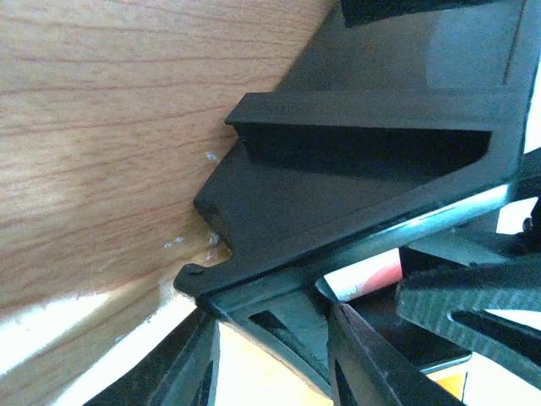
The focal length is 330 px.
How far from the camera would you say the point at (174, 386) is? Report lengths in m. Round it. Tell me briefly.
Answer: Depth: 0.06 metres.
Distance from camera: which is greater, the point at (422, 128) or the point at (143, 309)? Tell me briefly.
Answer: I think the point at (143, 309).
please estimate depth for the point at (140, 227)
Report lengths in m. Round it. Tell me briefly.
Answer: Looks like 0.09 metres.
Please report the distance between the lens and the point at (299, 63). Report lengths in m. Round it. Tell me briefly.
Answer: Close to 0.13 metres.
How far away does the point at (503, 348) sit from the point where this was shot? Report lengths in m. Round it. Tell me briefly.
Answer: I'd estimate 0.10 metres.
